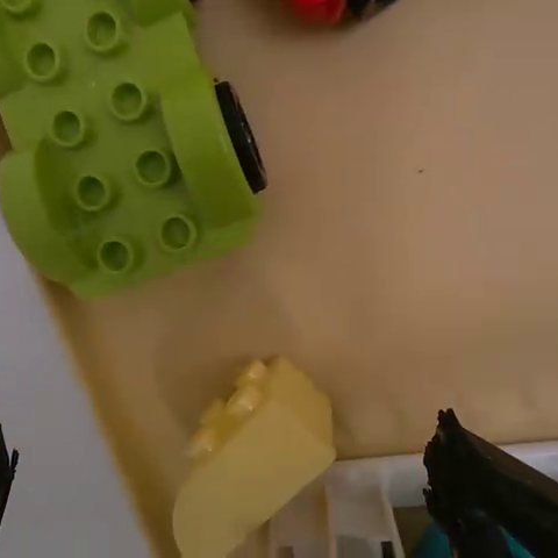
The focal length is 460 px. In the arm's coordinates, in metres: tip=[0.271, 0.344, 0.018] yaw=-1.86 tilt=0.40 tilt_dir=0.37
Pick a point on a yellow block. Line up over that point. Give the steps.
Yellow block: pixel (266, 466)
Spot straight below the gripper: (238, 402)
Offset right in the image: about 0.008 m
Offset up in the image: about -0.014 m
Image right, in the arm's axes = (cos(yaw), sin(yaw)) = (cos(-1.86), sin(-1.86)) = (-0.285, -0.958)
Image up, in the arm's axes = (-sin(yaw), cos(yaw)) = (0.958, -0.285)
Move = offset right * image right + offset up * image up = 0.008 * (-0.285, -0.958) + (-0.014) * (0.958, -0.285) = (-0.016, -0.004) m
Target = tip + move = (0.271, 0.344) + (-0.016, -0.004) = (0.255, 0.340) m
Distance to move = sqrt((-0.016)^2 + (-0.004)^2) = 0.016 m
Lined up already (within 0.02 m)? 0.016 < 0.02, so yes
